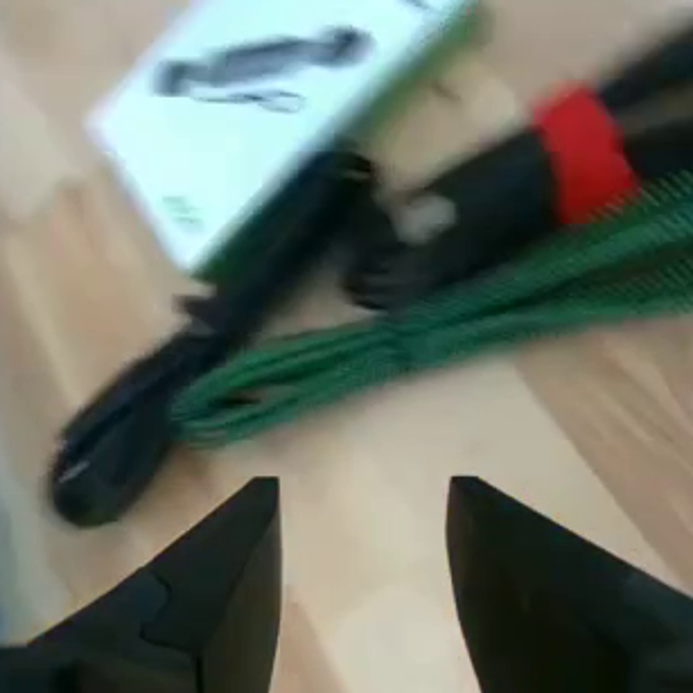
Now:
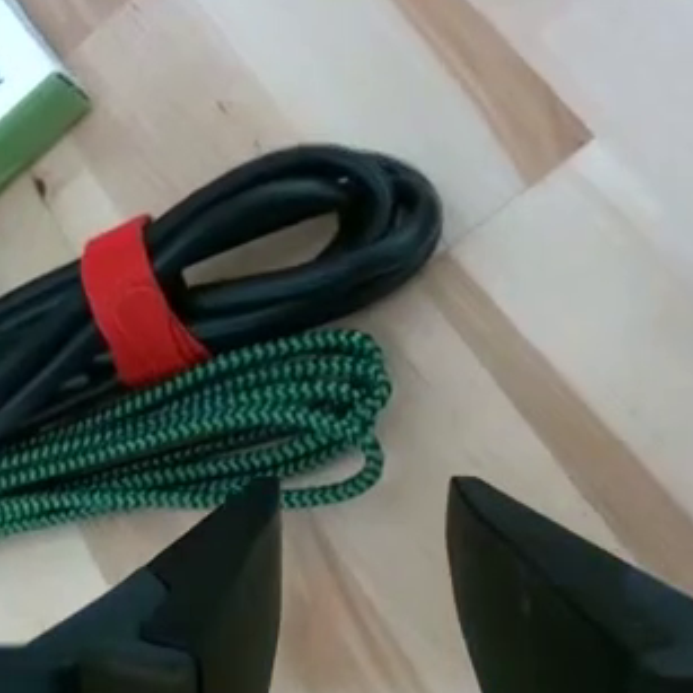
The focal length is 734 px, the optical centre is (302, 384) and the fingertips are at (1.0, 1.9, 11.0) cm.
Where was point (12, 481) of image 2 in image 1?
[470, 306]
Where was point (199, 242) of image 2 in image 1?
[635, 93]
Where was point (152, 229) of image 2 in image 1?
[596, 84]
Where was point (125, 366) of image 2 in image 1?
[574, 200]
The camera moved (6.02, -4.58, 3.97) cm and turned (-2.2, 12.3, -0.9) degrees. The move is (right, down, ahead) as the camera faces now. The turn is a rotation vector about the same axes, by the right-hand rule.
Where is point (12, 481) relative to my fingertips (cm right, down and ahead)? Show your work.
Match in image 1: (470, 306)
Lens distortion: small
Corrected for the turn = (470, 306) rotated by (2.2, -12.3, 0.9) degrees = (311, 281)
Parallax in x = 311 − 12 = 299 px
Pixels from centre = 311 − 302 = 9 px
Depth = (focal length × move right − pixels from centre × move ahead) / parallax = (734 × 6.02 − 9 × 3.97) / 299 = (4418.68 − 35.73) / 299 = 4382.95 / 299 = 14.7 cm
Right of the camera = (x − centre x) × depth / focal length = (12 − 302) × 14.7 / 734 = -5.8 cm
Down from the camera = (y − centre y) × depth / focal length = (481 − 384) × 14.7 / 734 = 1.9 cm
From the fingertips = (right, down, depth) − fingertips = (-5.8, 1.9, 14.7) − (1.0, 1.9, 11.0) = (-6.8, 0.0, 3.7) cm
Between the fingers? no
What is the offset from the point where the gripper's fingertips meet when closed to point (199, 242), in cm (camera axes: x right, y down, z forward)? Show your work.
Match in image 1: (635, 93)
Lens distortion: small
Corrected for the turn = (635, 93) rotated by (2.2, -12.3, 0.9) degrees = (467, 85)
Parallax in x = 467 − 199 = 268 px
Pixels from centre = 467 − 302 = 165 px
Depth = (focal length × move right − pixels from centre × move ahead) / parallax = (734 × 6.02 − 165 × 3.97) / 268 = (4418.68 − 655.05) / 268 = 3763.63 / 268 = 14.0 cm
Right of the camera = (x − centre x) × depth / focal length = (199 − 302) × 14.0 / 734 = -2.0 cm
Down from the camera = (y − centre y) × depth / focal length = (242 − 384) × 14.0 / 734 = -2.7 cm
From the fingertips = (right, down, depth) − fingertips = (-2.0, -2.7, 14.0) − (1.0, 1.9, 11.0) = (-3.0, -4.6, 3.0) cm
Between the fingers? no
